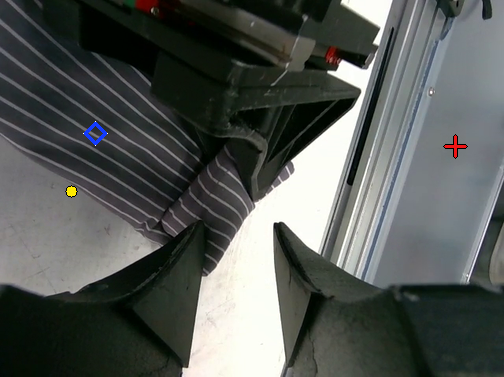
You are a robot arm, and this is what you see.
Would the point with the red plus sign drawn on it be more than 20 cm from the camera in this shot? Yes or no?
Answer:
yes
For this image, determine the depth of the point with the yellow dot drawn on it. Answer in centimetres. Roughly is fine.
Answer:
14
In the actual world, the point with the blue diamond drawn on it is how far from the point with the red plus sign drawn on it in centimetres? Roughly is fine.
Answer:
48
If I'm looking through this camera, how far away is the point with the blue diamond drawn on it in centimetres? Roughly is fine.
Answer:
14
